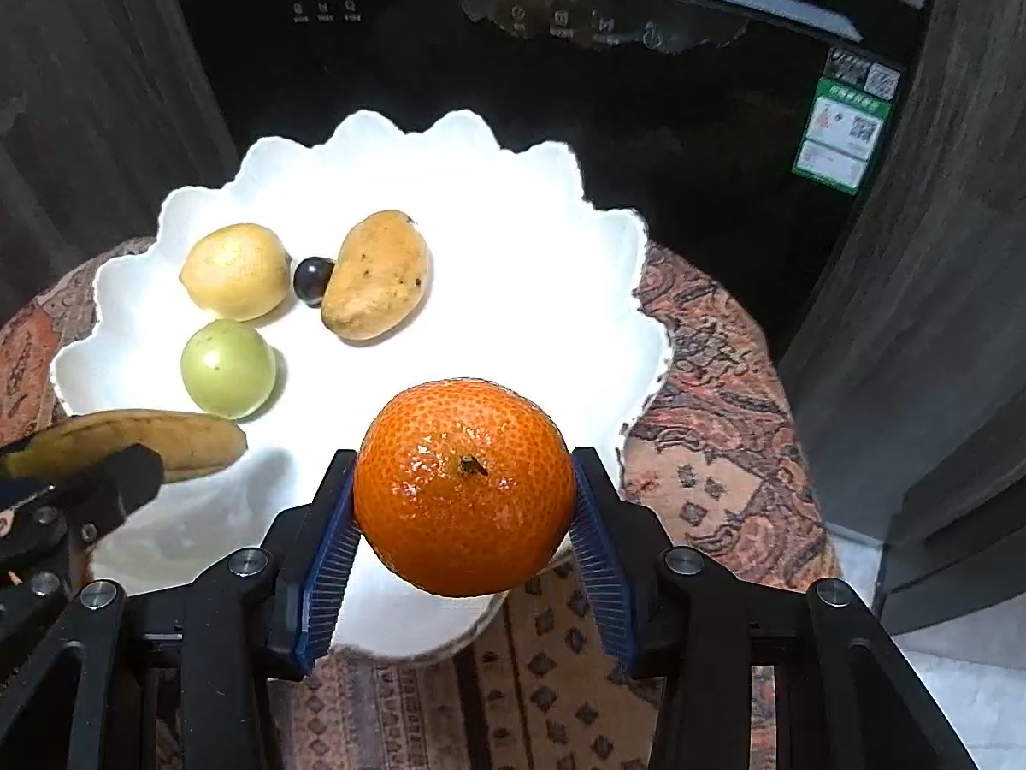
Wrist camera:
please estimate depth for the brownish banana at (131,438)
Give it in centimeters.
14.2 cm
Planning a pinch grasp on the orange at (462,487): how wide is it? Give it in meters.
0.044 m
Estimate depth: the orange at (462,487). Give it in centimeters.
9.0 cm
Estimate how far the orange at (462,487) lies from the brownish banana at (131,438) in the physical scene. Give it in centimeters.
11.8 cm
